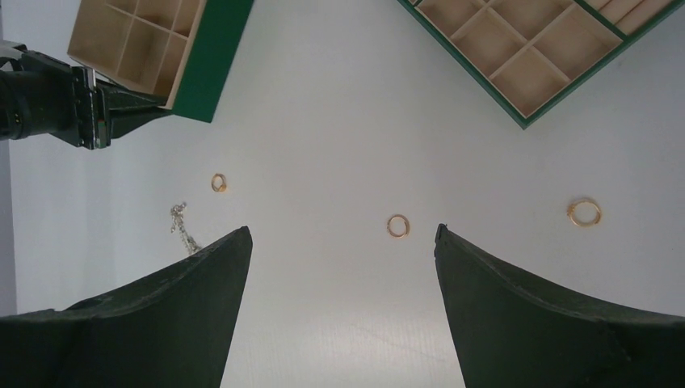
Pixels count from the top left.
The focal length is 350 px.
(1) Before grasping the box at (157, 44), should you move the gripper right?
[1] No [2] Yes
Solution: [1] No
(2) Is the box at (157, 44) beyond where the jaws end up after a 750 millimeters advance along their pointing direction?
[1] No [2] Yes
Solution: [1] No
